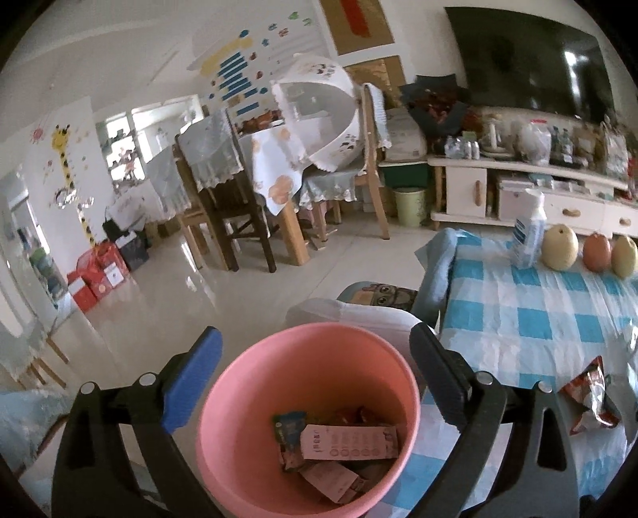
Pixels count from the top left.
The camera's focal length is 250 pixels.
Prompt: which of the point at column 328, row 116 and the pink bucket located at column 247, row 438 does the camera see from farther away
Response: point at column 328, row 116

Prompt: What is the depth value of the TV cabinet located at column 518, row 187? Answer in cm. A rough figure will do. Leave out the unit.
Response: 91

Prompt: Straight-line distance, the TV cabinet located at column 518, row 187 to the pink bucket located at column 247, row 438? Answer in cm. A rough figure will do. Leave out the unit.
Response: 147

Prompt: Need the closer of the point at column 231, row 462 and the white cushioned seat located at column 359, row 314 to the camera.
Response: point at column 231, row 462

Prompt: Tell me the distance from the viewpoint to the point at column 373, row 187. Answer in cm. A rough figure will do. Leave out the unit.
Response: 128

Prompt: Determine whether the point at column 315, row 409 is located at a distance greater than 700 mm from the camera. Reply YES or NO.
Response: NO

